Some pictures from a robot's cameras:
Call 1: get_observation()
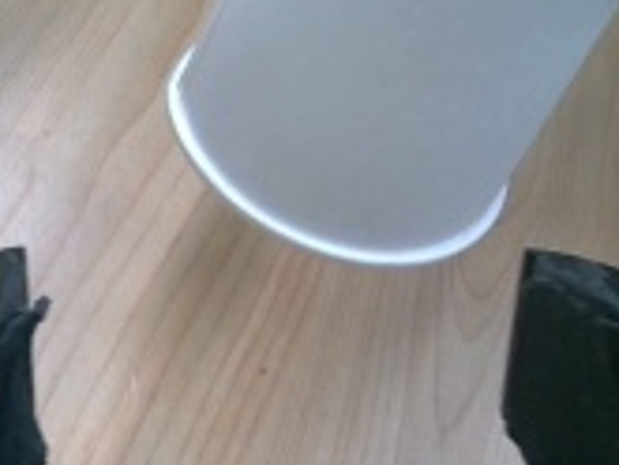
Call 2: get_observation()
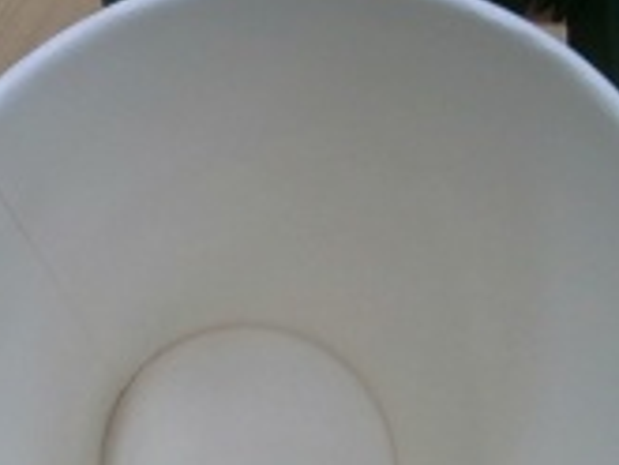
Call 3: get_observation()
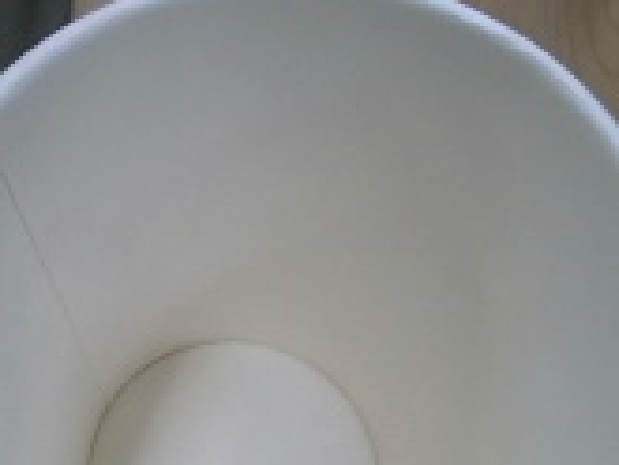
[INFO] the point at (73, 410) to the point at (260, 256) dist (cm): 3
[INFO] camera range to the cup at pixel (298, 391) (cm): 13
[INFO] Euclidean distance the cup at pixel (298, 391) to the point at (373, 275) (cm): 4
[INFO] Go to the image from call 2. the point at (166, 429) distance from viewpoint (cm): 11
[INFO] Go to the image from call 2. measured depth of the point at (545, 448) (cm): 8
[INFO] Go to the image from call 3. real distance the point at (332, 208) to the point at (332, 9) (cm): 3
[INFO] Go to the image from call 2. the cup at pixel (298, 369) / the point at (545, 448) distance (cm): 4
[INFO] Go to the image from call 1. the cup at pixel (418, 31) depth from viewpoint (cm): 14
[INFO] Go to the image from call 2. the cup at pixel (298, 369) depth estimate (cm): 12
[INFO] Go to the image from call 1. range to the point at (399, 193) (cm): 16
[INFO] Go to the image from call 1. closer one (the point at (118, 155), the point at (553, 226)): point at (118, 155)
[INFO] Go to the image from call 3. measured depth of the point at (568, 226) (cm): 8
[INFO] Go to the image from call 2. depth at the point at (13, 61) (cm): 29
